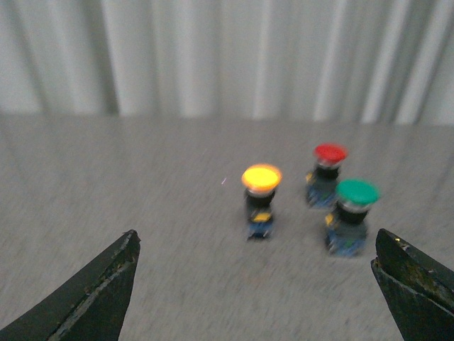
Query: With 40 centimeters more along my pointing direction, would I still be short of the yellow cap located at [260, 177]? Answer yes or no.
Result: No.
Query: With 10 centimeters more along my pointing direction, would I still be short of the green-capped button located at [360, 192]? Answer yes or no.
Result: Yes.
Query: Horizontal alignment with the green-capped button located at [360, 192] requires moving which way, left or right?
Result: right
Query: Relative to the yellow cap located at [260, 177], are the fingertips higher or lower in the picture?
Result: Lower.
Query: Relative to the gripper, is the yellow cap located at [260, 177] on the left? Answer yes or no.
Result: No.
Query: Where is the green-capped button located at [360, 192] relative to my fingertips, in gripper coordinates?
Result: Right by 11.7 centimeters, down by 7.8 centimeters and forward by 14.4 centimeters.
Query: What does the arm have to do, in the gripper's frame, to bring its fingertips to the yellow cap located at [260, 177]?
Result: Right by 2.6 centimeters, down by 8.0 centimeters and forward by 17.4 centimeters.
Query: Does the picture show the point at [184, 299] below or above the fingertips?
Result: Below.
